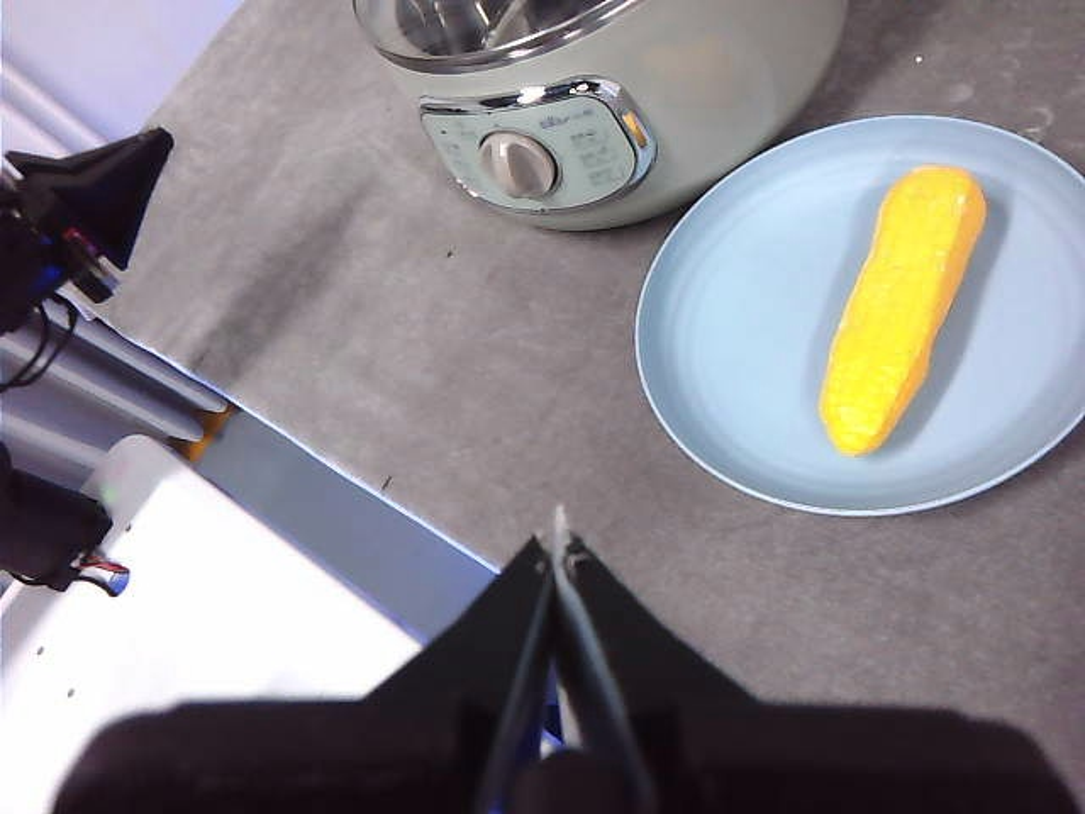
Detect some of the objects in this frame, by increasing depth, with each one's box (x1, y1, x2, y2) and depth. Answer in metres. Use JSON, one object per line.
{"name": "yellow corn cob", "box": [819, 166, 987, 454], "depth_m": 0.315}
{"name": "light blue plate", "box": [636, 117, 1085, 516], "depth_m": 0.378}

